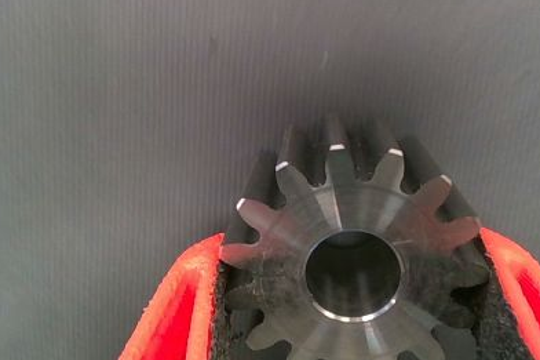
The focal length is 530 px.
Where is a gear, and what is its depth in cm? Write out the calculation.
Pixel: (353, 265)
Endpoints: (239, 201), (472, 318)
Size in pixels = sqrt((472 - 239)^2 + (318 - 201)^2) = 261 px
Actual size: about 4.1 cm
Distance from the camera = focal length * actual size / size in pixels = 530 * 4.1 / 261 = 8.3 cm
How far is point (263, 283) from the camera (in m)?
0.081
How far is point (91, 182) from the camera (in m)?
0.113
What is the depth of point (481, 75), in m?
0.105
